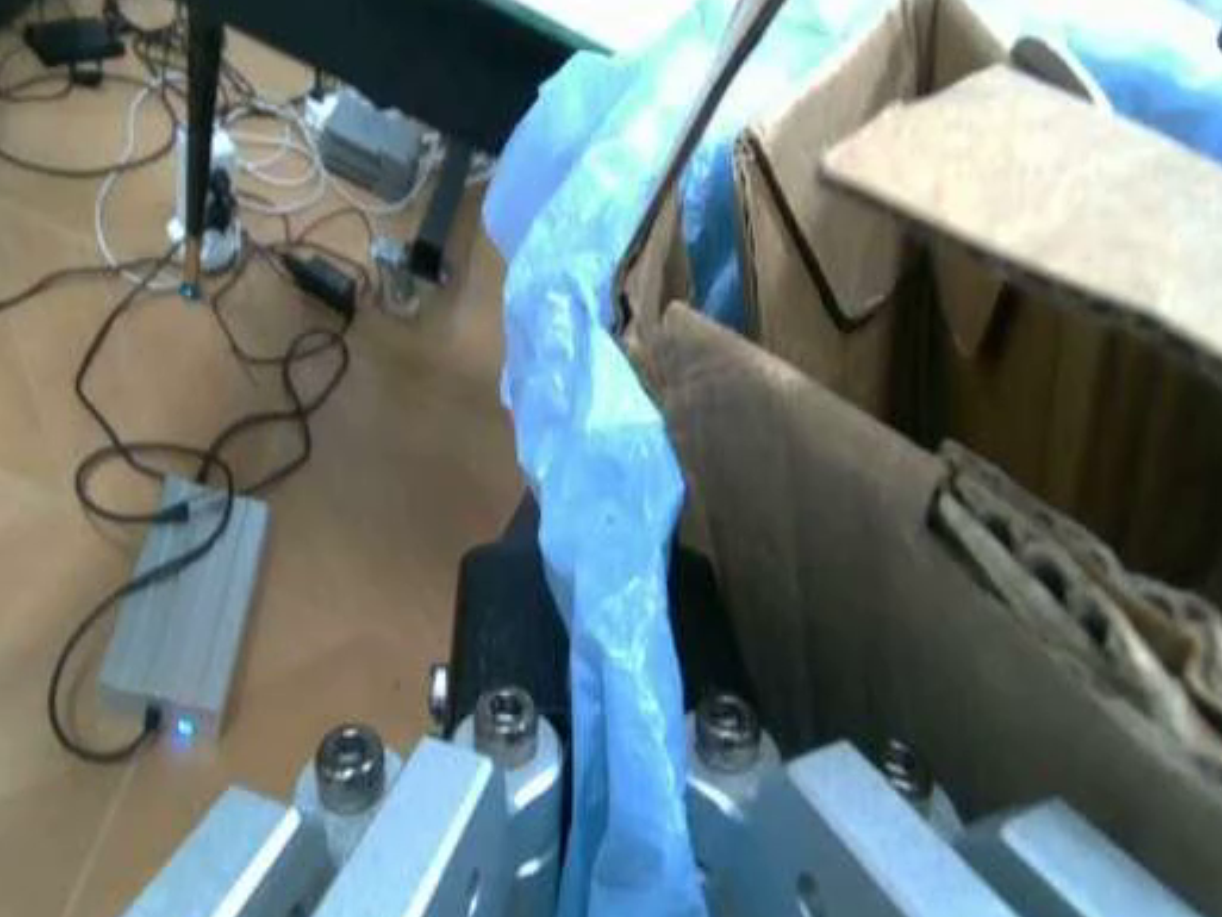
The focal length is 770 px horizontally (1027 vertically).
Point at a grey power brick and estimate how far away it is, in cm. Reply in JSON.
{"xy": [368, 144], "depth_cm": 149.6}
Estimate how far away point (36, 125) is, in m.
1.33
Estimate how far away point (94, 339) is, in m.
1.12
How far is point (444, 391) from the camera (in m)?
1.31
